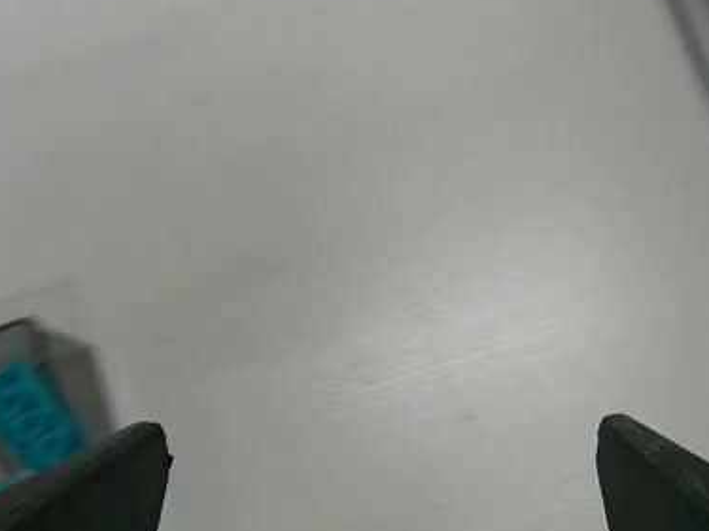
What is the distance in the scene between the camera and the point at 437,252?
40.6 cm

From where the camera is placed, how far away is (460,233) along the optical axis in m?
0.407

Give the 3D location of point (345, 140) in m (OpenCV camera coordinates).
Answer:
(-0.005, -0.069, 0.427)

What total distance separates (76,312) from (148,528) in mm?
305

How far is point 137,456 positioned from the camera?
5.26 inches

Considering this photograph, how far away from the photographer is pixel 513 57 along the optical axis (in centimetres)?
42.8

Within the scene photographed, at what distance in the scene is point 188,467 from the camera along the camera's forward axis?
0.393 meters

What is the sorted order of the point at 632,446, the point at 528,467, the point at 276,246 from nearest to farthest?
1. the point at 632,446
2. the point at 528,467
3. the point at 276,246

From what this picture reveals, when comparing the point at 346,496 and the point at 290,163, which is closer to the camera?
the point at 346,496

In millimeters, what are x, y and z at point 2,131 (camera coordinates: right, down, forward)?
(-202, -76, 452)

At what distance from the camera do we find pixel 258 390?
39.9cm

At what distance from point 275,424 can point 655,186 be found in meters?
0.242

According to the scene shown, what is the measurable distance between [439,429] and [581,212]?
14.0cm

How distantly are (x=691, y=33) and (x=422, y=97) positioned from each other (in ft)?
0.514

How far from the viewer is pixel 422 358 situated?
39.3 centimetres

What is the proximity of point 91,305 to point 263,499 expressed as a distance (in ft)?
0.471

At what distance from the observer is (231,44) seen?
1.471 ft

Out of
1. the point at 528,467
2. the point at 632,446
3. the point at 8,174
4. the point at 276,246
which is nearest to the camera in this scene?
the point at 632,446

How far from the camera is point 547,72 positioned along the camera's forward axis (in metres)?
0.423

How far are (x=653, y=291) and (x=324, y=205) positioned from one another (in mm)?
184

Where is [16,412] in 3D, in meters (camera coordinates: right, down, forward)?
(-0.174, 0.076, 0.390)

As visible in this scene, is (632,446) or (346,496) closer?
(632,446)

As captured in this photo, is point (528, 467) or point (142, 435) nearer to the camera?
point (142, 435)
